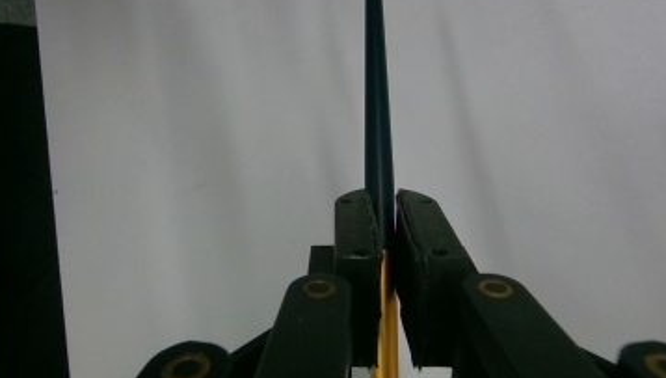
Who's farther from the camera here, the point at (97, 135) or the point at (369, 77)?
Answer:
point at (97, 135)
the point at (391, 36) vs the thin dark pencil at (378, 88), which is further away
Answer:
point at (391, 36)
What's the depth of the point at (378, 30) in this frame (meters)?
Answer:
0.111
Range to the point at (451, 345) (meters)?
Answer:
0.074
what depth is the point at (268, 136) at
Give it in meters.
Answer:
0.200
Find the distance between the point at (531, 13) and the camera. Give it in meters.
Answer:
0.204
